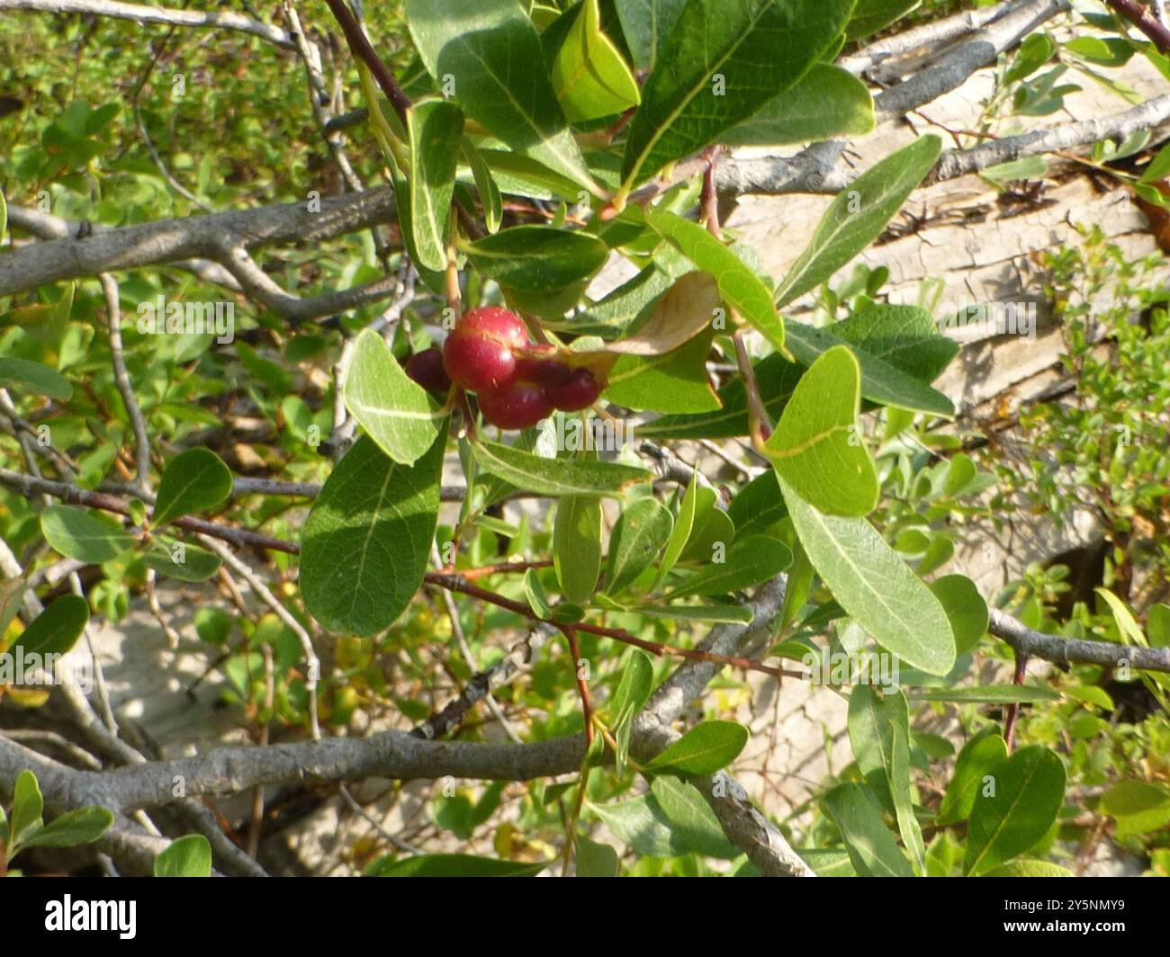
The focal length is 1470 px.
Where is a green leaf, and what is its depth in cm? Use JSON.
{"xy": [369, 537], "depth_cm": 17.2}
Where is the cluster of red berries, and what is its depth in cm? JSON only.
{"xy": [504, 371], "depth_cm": 15.7}
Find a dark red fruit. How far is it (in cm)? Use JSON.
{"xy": [484, 349], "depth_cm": 15.7}
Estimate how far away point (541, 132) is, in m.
0.16
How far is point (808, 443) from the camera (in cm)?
15.1
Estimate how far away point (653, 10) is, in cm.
16.8
